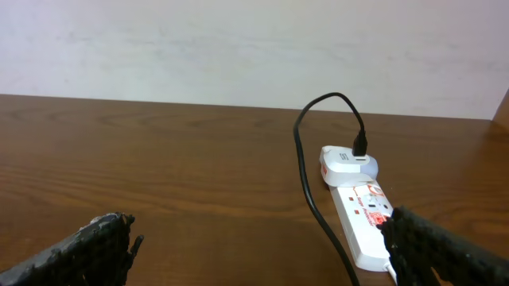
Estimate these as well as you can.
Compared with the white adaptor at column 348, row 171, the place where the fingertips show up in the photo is lower.
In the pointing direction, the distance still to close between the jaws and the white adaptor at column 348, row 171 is 21.5 centimetres.
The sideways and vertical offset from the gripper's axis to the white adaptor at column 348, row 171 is 12.3 centimetres right and 10.1 centimetres down.
